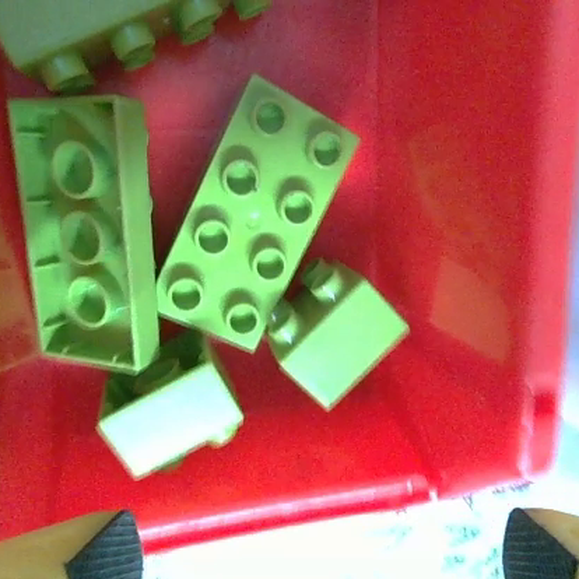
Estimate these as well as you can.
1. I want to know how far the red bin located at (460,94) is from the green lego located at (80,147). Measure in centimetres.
8.5
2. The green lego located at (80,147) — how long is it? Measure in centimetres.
6.2
